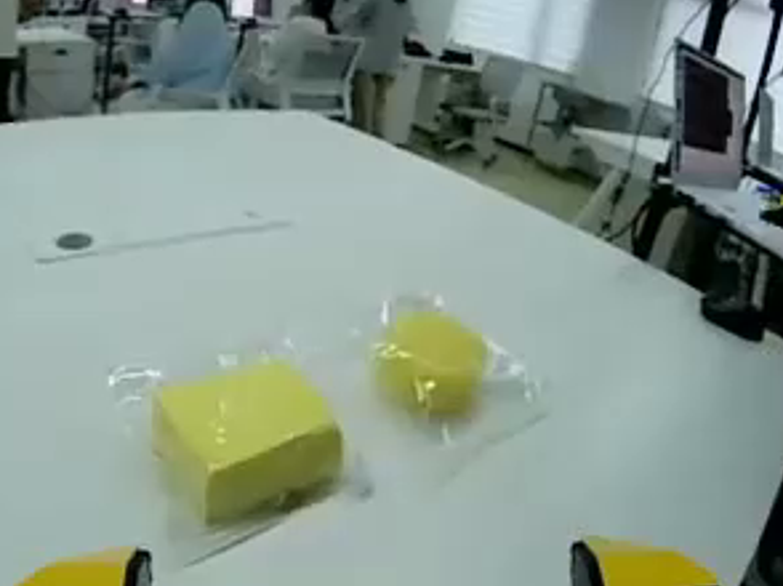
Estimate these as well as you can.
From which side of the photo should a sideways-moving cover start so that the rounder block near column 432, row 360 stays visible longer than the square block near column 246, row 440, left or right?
left
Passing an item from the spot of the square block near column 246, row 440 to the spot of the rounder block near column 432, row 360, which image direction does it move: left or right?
right
